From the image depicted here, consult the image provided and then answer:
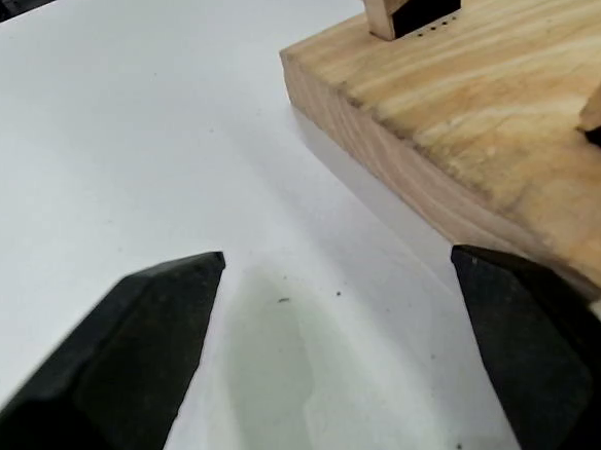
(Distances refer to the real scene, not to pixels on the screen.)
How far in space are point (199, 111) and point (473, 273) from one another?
168 mm

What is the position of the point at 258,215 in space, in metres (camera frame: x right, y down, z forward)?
(-0.017, -0.004, 0.130)

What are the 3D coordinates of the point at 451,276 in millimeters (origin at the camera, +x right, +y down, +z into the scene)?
(50, 17, 100)

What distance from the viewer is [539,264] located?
0.070 m

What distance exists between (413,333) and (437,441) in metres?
0.028

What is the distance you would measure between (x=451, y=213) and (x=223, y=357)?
0.282 feet

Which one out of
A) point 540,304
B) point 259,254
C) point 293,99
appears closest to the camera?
point 540,304

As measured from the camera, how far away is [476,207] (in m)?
0.086

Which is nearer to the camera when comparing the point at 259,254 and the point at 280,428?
the point at 280,428

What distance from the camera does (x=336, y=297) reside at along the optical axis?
10.3 cm

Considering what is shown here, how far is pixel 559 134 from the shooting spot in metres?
0.087

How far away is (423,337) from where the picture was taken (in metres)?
0.090

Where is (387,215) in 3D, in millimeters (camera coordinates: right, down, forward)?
(34, -4, 120)

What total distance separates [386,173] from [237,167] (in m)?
0.069

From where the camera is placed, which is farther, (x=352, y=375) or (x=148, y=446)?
(x=352, y=375)

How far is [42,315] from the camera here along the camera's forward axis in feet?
0.375

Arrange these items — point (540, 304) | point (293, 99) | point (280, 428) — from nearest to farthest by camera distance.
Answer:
point (540, 304) < point (280, 428) < point (293, 99)

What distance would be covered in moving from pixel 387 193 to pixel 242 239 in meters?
0.062

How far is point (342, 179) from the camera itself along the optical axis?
0.136 m

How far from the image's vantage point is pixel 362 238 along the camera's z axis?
0.115 m

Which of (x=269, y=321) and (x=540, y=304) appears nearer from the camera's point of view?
(x=540, y=304)

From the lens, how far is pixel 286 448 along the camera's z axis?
0.079 meters
